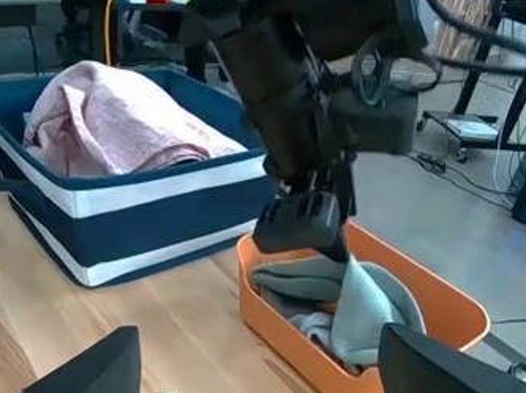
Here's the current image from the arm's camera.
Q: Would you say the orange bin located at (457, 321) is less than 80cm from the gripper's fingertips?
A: yes
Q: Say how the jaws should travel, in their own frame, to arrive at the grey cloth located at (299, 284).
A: Go 5.9cm right, 12.7cm down and 32.4cm forward.
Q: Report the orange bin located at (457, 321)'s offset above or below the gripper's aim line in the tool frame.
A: Go 15.4cm down.
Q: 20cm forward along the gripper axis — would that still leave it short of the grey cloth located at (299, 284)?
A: yes
